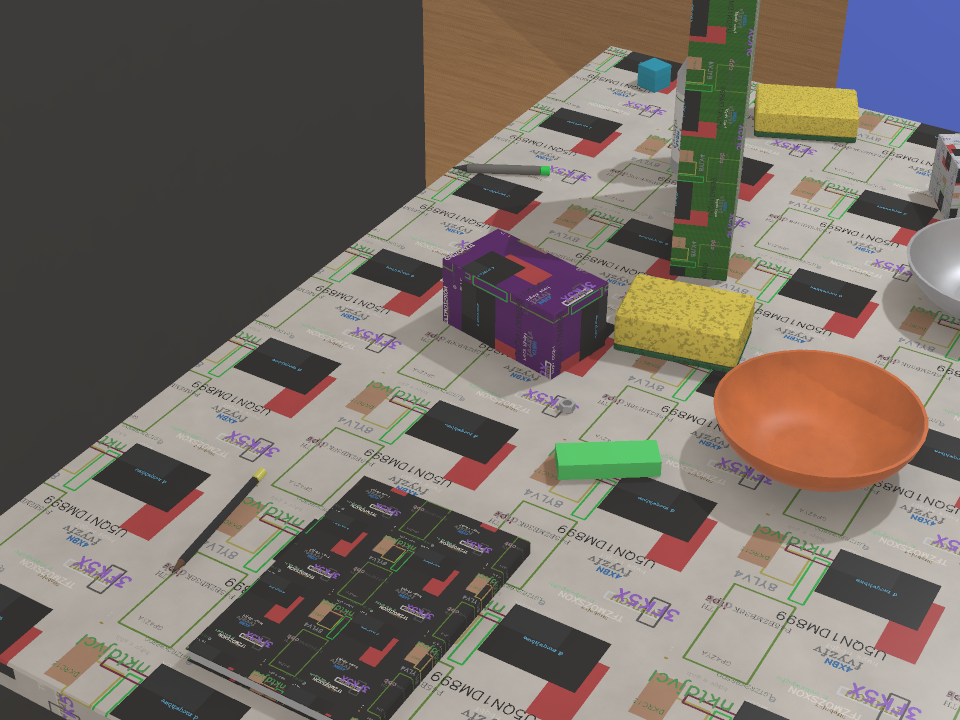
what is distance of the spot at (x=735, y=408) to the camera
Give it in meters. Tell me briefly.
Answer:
Somewhere near 1.38 meters.
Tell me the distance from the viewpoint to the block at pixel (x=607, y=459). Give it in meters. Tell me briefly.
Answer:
That's 1.34 meters.
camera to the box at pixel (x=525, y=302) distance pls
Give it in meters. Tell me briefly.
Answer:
The camera is 1.43 meters from the box at pixel (x=525, y=302).
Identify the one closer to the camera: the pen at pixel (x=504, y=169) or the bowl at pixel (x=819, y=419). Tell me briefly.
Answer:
Should be the bowl.
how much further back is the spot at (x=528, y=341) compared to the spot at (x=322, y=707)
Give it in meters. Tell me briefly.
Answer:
Around 0.34 meters, I think.
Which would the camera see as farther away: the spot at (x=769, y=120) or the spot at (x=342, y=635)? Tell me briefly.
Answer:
The spot at (x=769, y=120) is the more distant one.
